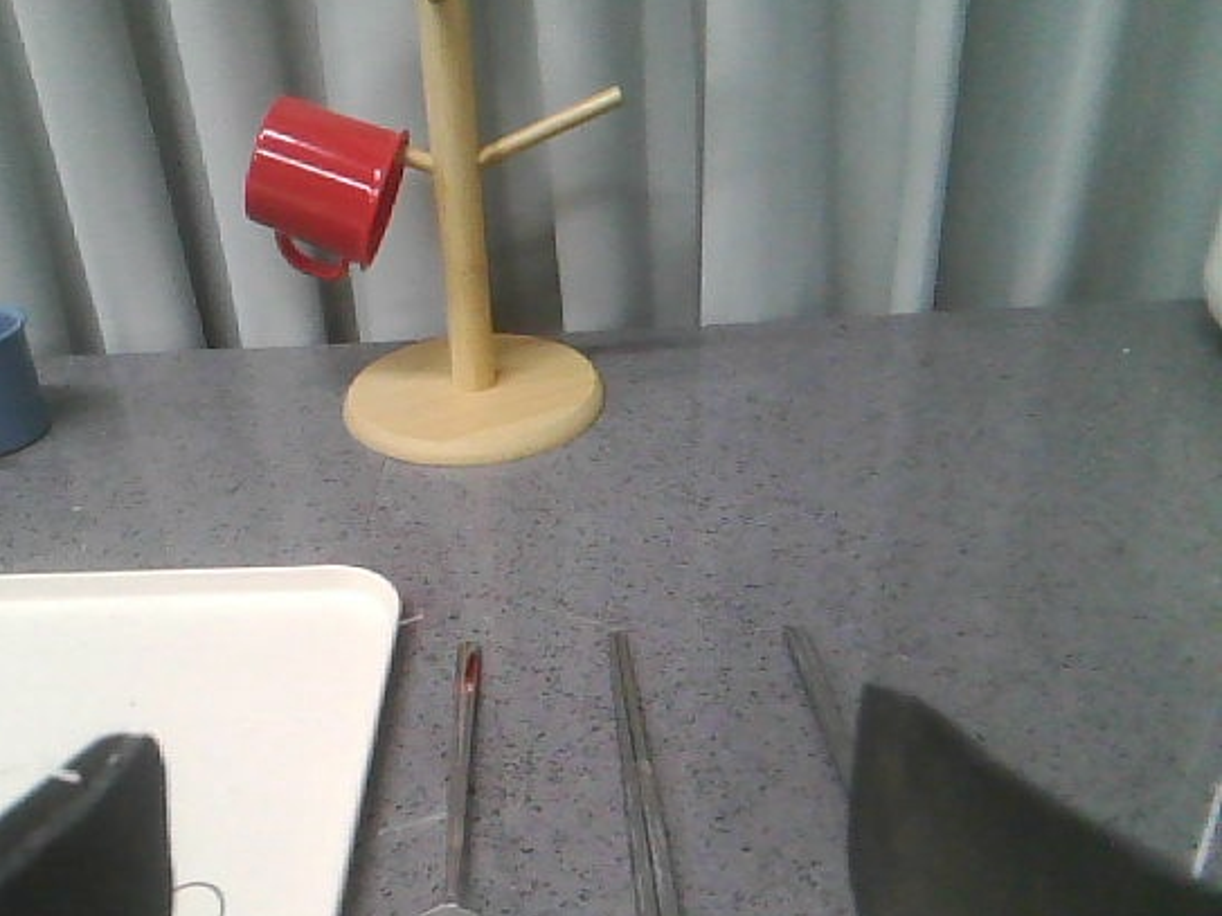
Q1. How wide is the red mug at column 325, row 178 from the gripper's point of view? Tell me briefly.
A1. I'd estimate 7.3 cm.

Q2. Quick one: depth of the red mug at column 325, row 178? Tell me briefly.
A2. Approximately 55.2 cm.

Q3. Need depth of the slim shiny metal handle at column 469, row 653 from the camera. Tell me briefly.
A3. About 44.9 cm.

